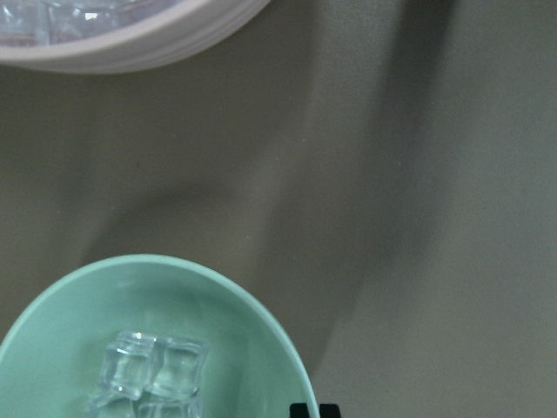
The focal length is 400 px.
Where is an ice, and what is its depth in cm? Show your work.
Pixel: (178, 357)
Opposite edges: (170, 398), (182, 338)
Span in pixels = sqrt((182 - 170)^2 + (398 - 338)^2) = 61 px
Actual span: about 2.6 cm
Depth = focal length * actual span / span in pixels = 400 * 2.6 / 61 = 17.0 cm
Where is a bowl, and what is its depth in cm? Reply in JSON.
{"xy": [254, 374], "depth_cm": 19.0}
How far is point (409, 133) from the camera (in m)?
0.197
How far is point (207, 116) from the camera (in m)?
0.203
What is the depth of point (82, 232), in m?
0.209
